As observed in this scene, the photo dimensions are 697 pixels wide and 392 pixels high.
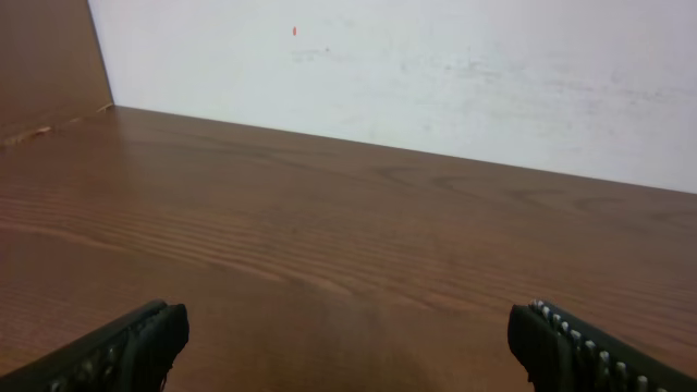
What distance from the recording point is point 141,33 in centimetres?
59.2

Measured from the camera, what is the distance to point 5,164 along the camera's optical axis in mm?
459

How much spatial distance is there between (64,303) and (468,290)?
351mm

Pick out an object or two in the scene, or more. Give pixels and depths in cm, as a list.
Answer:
- white wall [437, 75]: 54.5 cm
- wooden side board [45, 65]: 52.8 cm

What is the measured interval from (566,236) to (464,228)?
0.129m

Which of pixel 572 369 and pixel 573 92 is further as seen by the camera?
pixel 573 92

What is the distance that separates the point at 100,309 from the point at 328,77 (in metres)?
0.439

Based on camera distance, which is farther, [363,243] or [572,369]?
[363,243]

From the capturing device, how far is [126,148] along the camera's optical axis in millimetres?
526

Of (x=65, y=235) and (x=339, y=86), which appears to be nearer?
(x=65, y=235)

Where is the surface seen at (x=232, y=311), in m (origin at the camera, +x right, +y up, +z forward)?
(-0.099, -0.096, 0.294)

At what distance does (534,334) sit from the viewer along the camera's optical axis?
91mm

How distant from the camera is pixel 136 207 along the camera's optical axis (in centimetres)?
40.5

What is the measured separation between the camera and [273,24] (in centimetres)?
55.1

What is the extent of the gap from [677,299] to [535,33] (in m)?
0.372

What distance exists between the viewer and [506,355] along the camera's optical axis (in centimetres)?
28.2

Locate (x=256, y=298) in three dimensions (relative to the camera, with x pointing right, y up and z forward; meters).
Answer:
(-0.083, -0.089, 0.307)

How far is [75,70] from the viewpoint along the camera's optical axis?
579 millimetres
